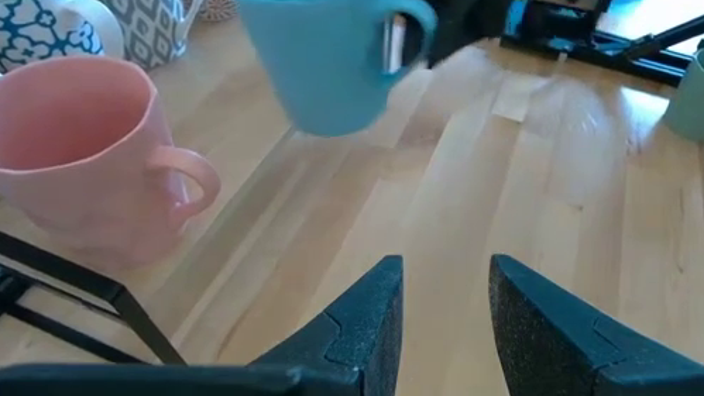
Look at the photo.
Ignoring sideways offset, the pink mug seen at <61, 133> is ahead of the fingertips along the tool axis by 14.9 cm.
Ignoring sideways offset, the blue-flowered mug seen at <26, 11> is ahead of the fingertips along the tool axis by 19.8 cm.
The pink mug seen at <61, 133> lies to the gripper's left.
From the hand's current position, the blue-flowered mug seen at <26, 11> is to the left.
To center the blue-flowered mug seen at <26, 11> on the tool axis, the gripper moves 23.9 cm left and 6.5 cm up.
